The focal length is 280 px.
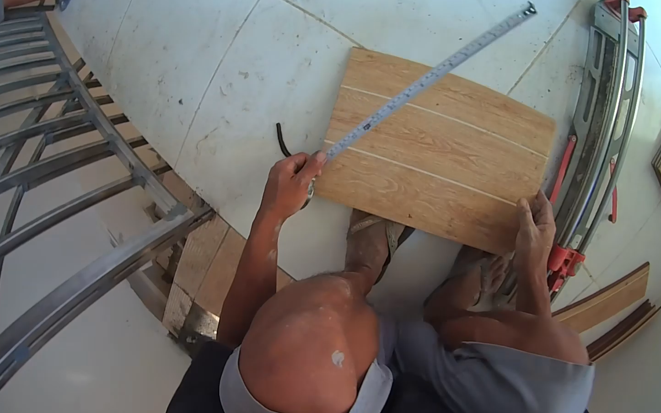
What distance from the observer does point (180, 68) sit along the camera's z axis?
57.3 centimetres

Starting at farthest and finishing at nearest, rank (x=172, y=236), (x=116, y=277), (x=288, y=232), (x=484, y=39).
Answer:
(x=288, y=232), (x=172, y=236), (x=116, y=277), (x=484, y=39)

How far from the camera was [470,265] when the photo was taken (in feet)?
1.626

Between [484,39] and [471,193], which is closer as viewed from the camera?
[484,39]

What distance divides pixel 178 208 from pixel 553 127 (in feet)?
2.589

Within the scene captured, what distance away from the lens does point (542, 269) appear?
1.109ft

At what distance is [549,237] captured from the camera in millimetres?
347

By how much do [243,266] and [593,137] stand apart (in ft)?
2.207

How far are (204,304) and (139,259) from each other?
484 millimetres

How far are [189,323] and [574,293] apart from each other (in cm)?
132.7

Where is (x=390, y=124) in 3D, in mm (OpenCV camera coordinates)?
(101, -140, 457)

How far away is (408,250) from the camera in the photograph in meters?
0.608

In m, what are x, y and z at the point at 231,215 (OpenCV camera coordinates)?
(-0.247, 0.024, 0.673)

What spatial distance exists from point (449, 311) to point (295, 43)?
0.617 metres

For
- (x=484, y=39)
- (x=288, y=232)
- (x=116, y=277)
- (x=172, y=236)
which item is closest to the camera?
(x=484, y=39)

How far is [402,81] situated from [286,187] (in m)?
0.266

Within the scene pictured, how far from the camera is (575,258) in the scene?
0.376 m

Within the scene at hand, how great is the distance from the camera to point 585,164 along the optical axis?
366 millimetres

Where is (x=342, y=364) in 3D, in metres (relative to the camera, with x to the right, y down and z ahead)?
(0.007, 0.110, 0.174)

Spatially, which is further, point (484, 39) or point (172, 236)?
point (172, 236)

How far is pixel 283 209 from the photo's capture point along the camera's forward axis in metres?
0.442

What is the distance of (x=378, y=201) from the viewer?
48.6cm
